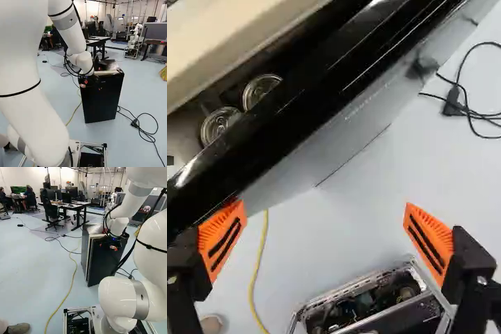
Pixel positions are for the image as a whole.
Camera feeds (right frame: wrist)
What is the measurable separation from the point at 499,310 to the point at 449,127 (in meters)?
0.945

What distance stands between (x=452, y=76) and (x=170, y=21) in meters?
1.063

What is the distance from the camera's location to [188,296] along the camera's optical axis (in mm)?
93

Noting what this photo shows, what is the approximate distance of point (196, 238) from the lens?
12.1cm

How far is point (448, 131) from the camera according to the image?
0.911 m

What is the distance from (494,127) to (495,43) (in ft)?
1.262

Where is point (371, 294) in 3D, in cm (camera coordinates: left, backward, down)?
(-14.8, -79.7, 50.5)

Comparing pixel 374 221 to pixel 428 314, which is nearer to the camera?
pixel 428 314

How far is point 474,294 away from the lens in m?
0.101

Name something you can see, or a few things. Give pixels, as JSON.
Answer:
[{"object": "door", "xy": [267, 141]}]

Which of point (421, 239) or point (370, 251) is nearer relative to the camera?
point (421, 239)

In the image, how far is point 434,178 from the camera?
0.908 meters

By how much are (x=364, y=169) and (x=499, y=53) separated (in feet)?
2.634

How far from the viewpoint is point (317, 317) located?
78.9 centimetres

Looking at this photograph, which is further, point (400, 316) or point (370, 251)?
point (370, 251)

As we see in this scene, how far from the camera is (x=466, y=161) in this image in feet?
2.964

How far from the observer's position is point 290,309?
91.2 cm

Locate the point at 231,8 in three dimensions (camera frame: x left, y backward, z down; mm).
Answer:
(72, -132, -111)
